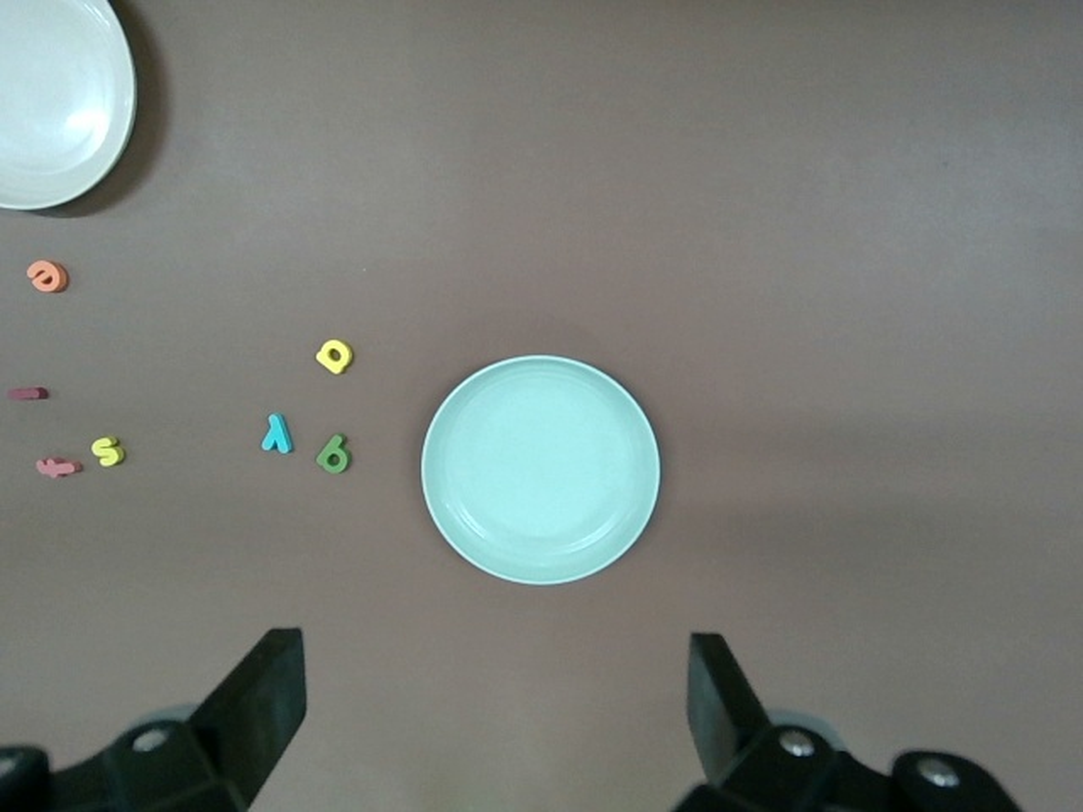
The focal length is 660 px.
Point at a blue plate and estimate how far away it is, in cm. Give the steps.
Pixel: (538, 460)
Endpoints: (422, 470), (659, 470)
Apparent size = 659 - 422 = 237 px
Actual size ≈ 19.7 cm
Depth = focal length * actual size / apparent size = 660 * 19.7 / 237 = 54.9 cm
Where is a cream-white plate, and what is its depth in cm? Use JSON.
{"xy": [65, 58], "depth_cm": 50.5}
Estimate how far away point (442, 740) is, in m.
0.627
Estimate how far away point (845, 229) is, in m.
0.523
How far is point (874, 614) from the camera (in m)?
0.588
